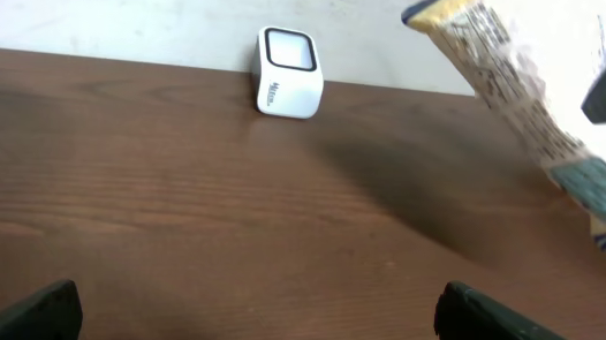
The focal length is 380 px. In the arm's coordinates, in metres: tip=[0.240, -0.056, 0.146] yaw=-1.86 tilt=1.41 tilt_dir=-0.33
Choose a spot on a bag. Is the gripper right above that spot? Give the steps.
Bag: at (530, 77)
Where the gripper would land: below the image
Offset right in the image ≈ 0.162 m
Offset up in the image ≈ 0.157 m
Image right, in the arm's axes = (cos(yaw), sin(yaw)) = (cos(-1.86), sin(-1.86)) = (-0.285, -0.958)
Image up, in the arm's axes = (-sin(yaw), cos(yaw)) = (0.958, -0.285)
Move = offset right × image right + offset up × image up = 0.162 × (-0.285, -0.958) + 0.157 × (0.958, -0.285) = (0.104, -0.200) m
Target = tip + move = (0.240, -0.056) + (0.104, -0.200) = (0.344, -0.256) m
Length of the move = √(0.104² + (-0.200)²) = 0.225 m
Lined up (within 0.02 m)? 0.225 ≥ 0.02, so no
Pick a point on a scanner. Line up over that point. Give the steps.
Scanner: at (288, 73)
Where the gripper would land: below the image
Offset right in the image ≈ 0.063 m
Offset up in the image ≈ 0.416 m
Image right, in the arm's axes = (cos(yaw), sin(yaw)) = (cos(-1.86), sin(-1.86)) = (-0.285, -0.958)
Image up, in the arm's axes = (-sin(yaw), cos(yaw)) = (0.958, -0.285)
Move = offset right × image right + offset up × image up = 0.063 × (-0.285, -0.958) + 0.416 × (0.958, -0.285) = (0.381, -0.179) m
Target = tip + move = (0.240, -0.056) + (0.381, -0.179) = (0.621, -0.235) m
Length of the move = √(0.381² + (-0.179)²) = 0.421 m
Lined up before moving (within 0.02 m)? 0.421 ≥ 0.02, so no
